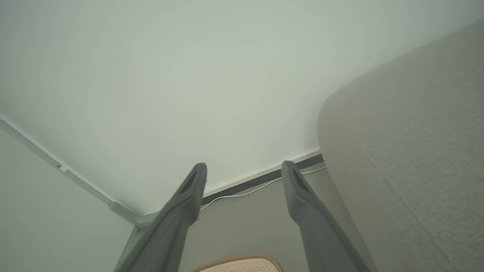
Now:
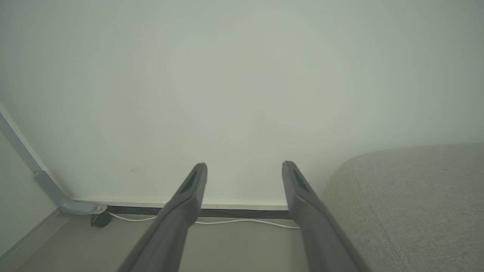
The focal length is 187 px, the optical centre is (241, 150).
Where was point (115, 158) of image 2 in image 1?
[162, 171]
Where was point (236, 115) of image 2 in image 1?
[235, 103]
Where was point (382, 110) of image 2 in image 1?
[341, 53]
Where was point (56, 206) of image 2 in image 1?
[133, 224]
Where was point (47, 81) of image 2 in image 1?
[96, 134]
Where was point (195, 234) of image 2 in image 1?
[241, 204]
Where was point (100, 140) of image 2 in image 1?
[147, 162]
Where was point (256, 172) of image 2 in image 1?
[268, 139]
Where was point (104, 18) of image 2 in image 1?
[121, 75]
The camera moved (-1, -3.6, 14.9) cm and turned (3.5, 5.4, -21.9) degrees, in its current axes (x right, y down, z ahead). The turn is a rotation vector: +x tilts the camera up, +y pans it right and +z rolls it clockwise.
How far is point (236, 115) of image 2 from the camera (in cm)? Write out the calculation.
Match in image 1: (235, 103)
Lens distortion: small
Without the rotation = (235, 103) rotated by (-3.5, -5.4, 21.9) degrees = (234, 112)
Disparity in y = 112 - 115 = -3 px, too small to triangulate
Estimated depth ≈ 47.3 cm
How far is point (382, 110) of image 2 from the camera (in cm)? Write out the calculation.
Match in image 1: (341, 53)
Lens distortion: small
Without the rotation = (341, 53) rotated by (-3.5, -5.4, 21.9) degrees = (342, 109)
Disparity in x = 342 - 382 = -40 px
Pixels from centre = 342 - 241 = 101 px
Depth = (focal length × move right - pixels from centre × move ahead) / disparity = (187 × (-1) - 101 × 14.9) / (-40) = (-187 - 1504.9) / (-40) = -1691.9 / (-40) = 42.3 cm
